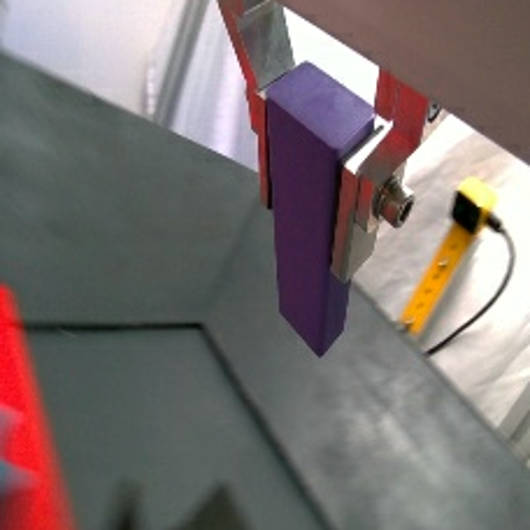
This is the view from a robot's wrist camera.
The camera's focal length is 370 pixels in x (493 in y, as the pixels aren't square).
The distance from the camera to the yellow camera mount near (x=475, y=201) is four hundred sixty-six millimetres.
